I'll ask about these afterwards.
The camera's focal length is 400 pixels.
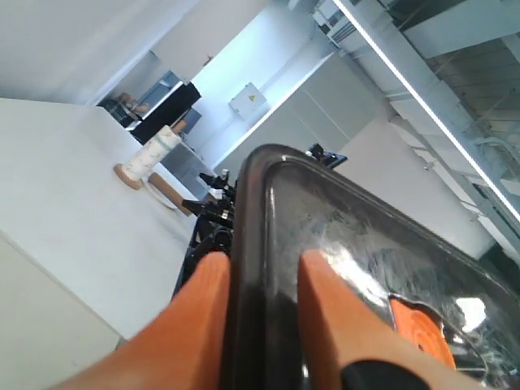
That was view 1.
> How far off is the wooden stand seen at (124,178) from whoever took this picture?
152 centimetres
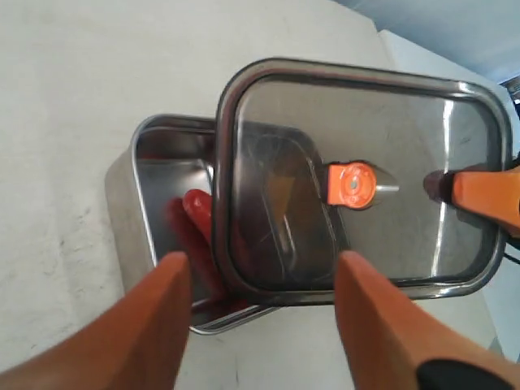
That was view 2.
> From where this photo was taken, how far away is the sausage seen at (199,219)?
32 centimetres
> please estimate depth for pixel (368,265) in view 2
11 centimetres
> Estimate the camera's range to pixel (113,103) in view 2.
33 centimetres
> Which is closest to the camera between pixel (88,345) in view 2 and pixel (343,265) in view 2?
pixel (88,345) in view 2
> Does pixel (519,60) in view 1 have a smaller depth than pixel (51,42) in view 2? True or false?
false
